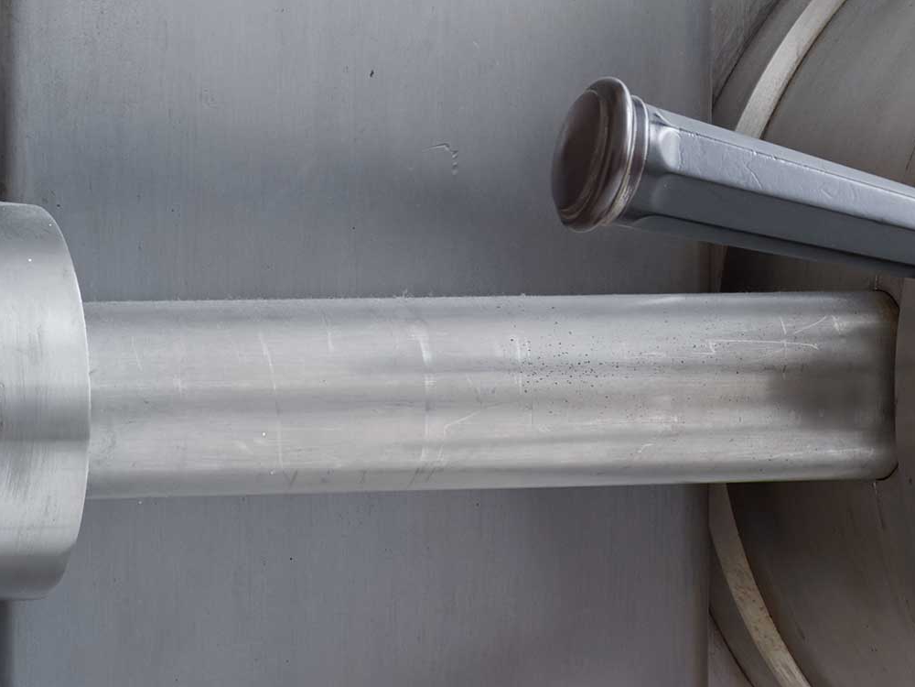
- To grasp the cylindrical steel rod seen at x=489, y=389, what opening width is needed in m?
- The real-world width of the cylindrical steel rod seen at x=489, y=389 is close to 0.056 m.
- Measure longest side of the cylindrical steel rod seen at x=489, y=389. Answer in m.
- In the real world, the longest dimension of the cylindrical steel rod seen at x=489, y=389 is about 0.248 m.
